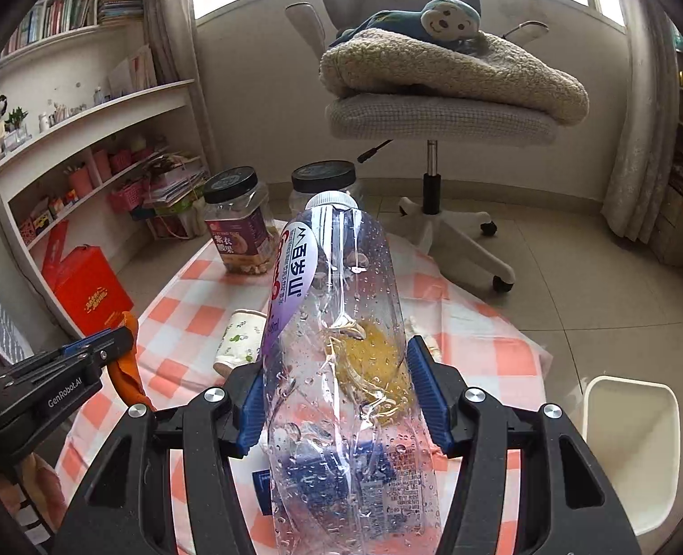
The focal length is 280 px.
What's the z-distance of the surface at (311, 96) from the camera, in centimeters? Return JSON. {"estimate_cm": 100.1}
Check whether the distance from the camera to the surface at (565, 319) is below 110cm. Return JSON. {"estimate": true}
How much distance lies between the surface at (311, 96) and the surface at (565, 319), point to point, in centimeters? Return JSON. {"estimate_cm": 125.5}
